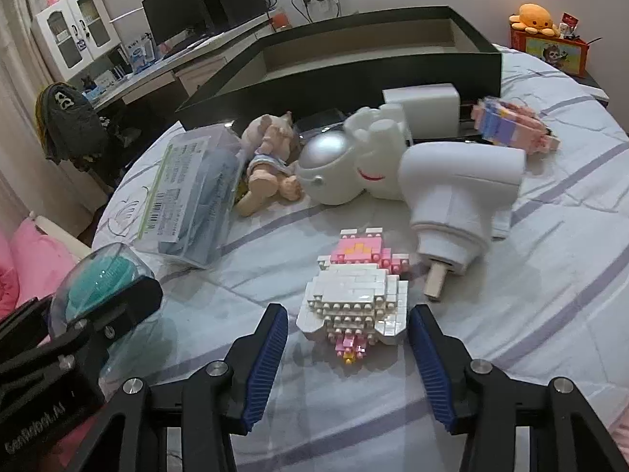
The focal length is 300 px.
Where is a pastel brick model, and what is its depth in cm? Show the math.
Location: (355, 304)
Edge pixels: (311, 280), (406, 308)
Apparent size = √((406 - 311)² + (308 - 280)²) = 99 px
Real size ≈ 3.8 cm
Depth = focal length × real size / apparent size = 300 × 3.8 / 99 = 11.5 cm
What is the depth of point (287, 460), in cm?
9.2
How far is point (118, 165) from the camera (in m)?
1.44
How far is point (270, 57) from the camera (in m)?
0.38
